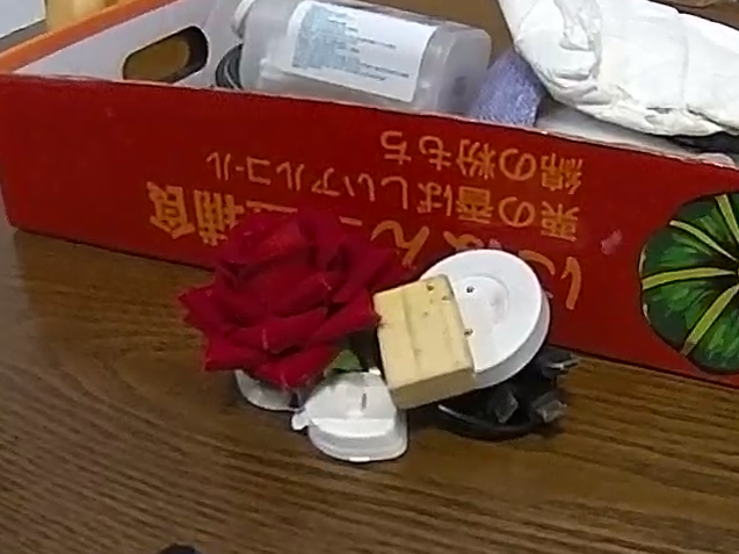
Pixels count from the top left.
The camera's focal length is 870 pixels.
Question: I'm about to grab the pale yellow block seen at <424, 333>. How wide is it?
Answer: 2.2 cm

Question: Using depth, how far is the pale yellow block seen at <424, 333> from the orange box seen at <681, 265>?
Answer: 7.3 cm

